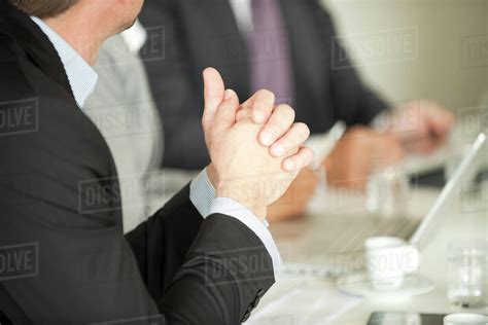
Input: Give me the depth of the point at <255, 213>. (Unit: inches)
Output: 59.5in.
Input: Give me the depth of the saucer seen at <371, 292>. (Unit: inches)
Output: 68.8in.
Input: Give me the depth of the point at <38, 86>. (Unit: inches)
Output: 54.2in.
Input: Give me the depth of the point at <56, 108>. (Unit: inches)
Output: 53.8in.
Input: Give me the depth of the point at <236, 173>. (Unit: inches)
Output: 59.6in.
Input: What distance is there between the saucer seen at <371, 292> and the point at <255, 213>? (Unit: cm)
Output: 31.3cm.
